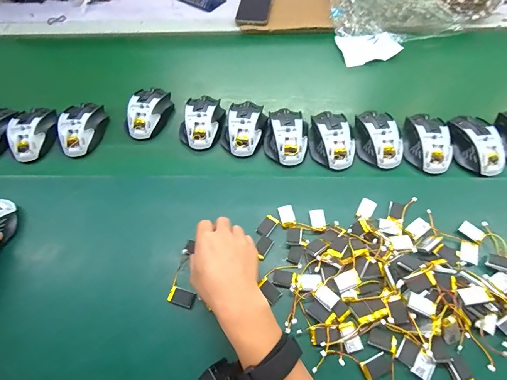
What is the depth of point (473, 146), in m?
0.478
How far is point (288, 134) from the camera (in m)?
0.505
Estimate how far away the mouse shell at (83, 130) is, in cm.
55.0
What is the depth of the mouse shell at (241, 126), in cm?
53.1
